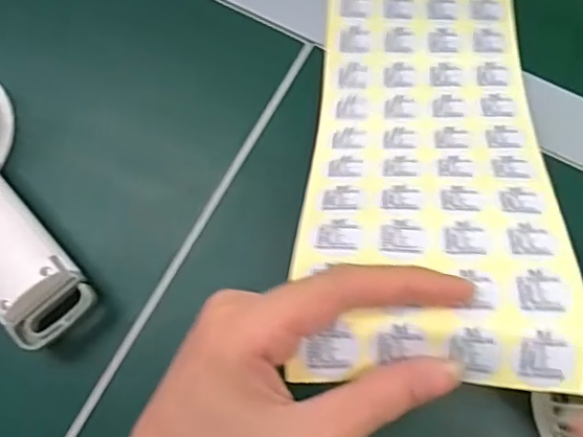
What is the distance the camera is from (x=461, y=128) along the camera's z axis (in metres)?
0.31

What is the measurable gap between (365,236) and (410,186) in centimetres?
3.9

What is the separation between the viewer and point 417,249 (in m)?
0.24

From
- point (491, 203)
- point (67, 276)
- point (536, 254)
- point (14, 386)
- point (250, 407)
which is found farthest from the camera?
point (14, 386)

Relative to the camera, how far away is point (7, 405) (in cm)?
67.0

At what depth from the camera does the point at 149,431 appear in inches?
9.12

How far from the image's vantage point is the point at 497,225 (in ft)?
0.82

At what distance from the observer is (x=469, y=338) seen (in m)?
0.22

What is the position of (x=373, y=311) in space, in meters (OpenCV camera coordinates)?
(0.031, 0.034, 0.224)

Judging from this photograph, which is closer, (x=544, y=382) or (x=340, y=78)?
(x=544, y=382)

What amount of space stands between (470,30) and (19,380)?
0.57 m

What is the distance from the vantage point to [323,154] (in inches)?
11.98

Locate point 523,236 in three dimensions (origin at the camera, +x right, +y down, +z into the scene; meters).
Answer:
(0.096, 0.008, 0.243)

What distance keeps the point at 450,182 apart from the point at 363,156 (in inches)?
1.88

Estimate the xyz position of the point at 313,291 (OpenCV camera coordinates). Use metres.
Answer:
(0.009, 0.025, 0.219)

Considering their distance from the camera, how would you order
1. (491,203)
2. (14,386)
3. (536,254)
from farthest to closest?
(14,386)
(491,203)
(536,254)

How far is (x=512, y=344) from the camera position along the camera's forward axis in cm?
21.9

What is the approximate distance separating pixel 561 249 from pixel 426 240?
2.14 inches

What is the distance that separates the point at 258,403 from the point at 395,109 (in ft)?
0.58

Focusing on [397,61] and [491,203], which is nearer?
[491,203]

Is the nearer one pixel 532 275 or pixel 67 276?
pixel 532 275

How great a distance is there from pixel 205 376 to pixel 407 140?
6.10 inches

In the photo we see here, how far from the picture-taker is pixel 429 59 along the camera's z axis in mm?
341
